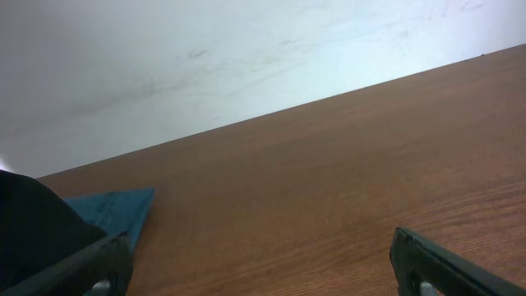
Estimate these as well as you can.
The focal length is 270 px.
Are my finger tips less than 15 cm off from the black fabric @ (44, 231)? Reply YES or NO.
NO.
